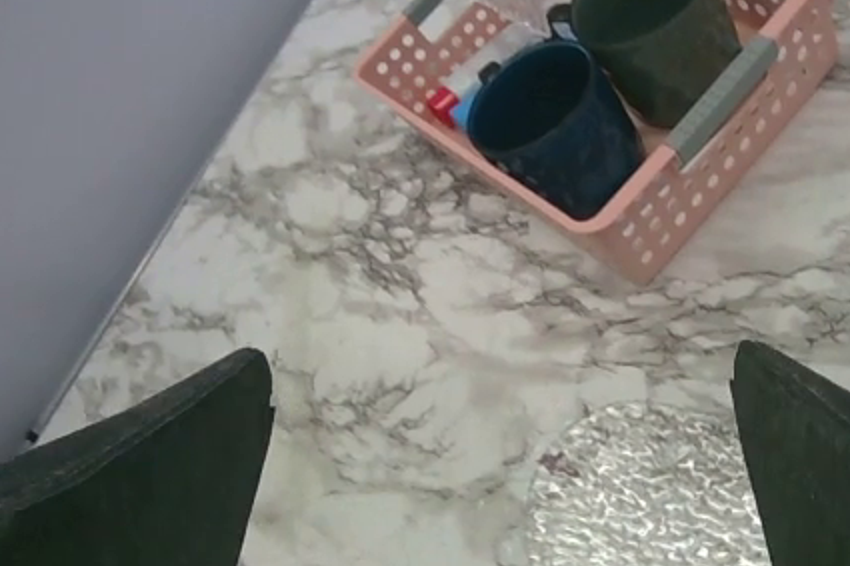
### Is the dark green mug at column 649, row 9 to be moved right or left in the image to line up with the gripper, which stays still?
left

### Could the fingertips reach the navy mug at column 533, row 113 only by traveling more than 240 mm in a straight line? Answer yes or no.
yes

